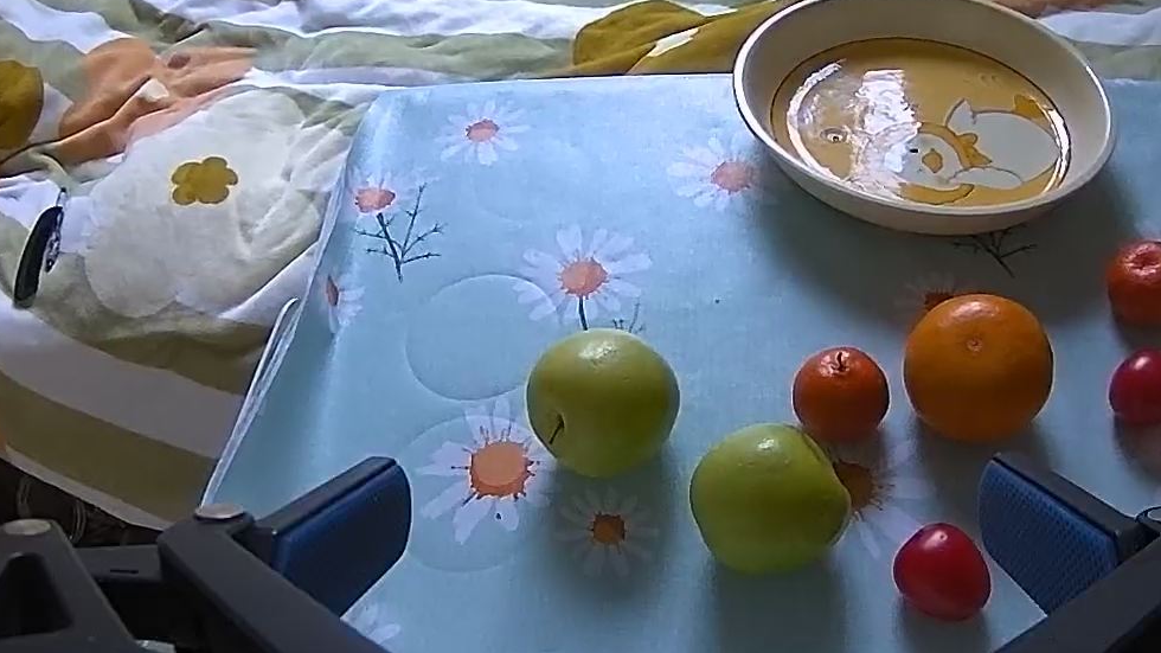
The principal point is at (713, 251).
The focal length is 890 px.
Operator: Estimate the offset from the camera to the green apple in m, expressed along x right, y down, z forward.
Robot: 0.025, 0.075, 0.278
